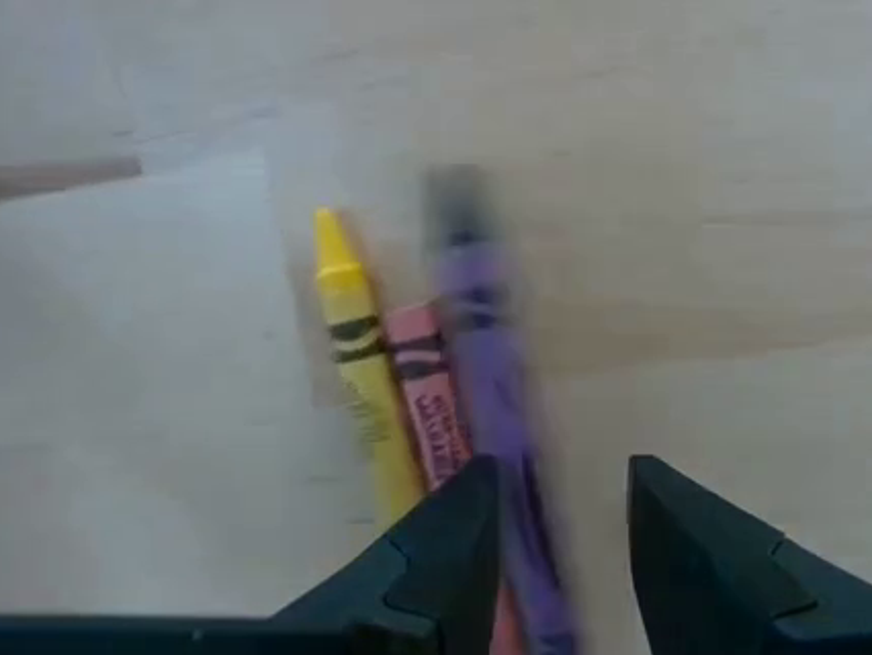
> From the camera, which is not to the right of the other, the yellow crayon at pixel (338, 279) or the purple crayon at pixel (480, 338)?
the yellow crayon
> Which side of the yellow crayon at pixel (338, 279) needs a block so the purple crayon at pixel (480, 338) can't slide sideways into it, left or right, from the camera's view?
right
